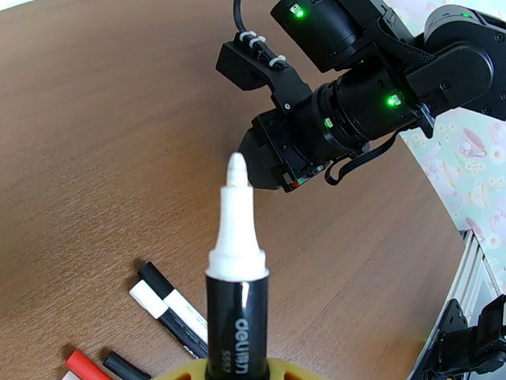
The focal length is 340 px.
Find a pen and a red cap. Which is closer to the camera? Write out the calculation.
Pen: at (236, 274), depth: about 6.8 cm
Red cap: at (78, 363), depth: about 20.6 cm
Depths: 6.8 < 20.6
Closer: pen
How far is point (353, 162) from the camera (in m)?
0.27
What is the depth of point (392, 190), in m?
0.48
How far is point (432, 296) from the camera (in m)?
0.43
